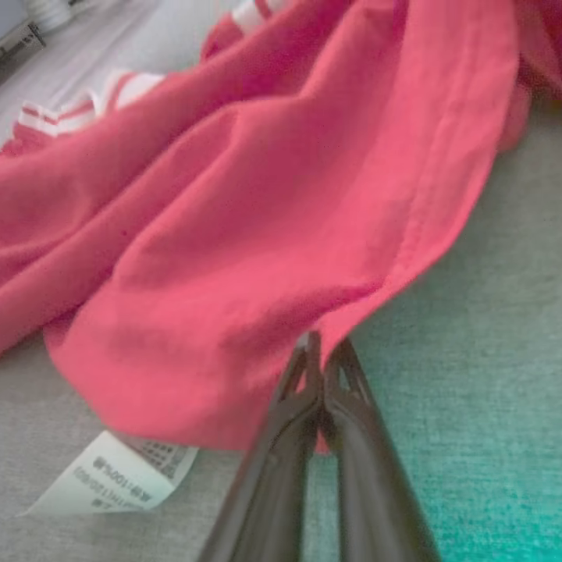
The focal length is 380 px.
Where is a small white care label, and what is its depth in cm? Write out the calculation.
Pixel: (128, 471)
Edge pixels: (108, 431), (111, 512)
Apparent size = √((111 − 108)² + (512 − 431)²) = 81 px
Real size ≈ 2.2 cm
Distance = focal length × real size ÷ apparent size = 380 × 2.2 ÷ 81 = 10.3 cm
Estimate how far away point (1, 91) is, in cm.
201.0
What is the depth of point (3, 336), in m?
0.140
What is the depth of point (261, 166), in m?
0.116
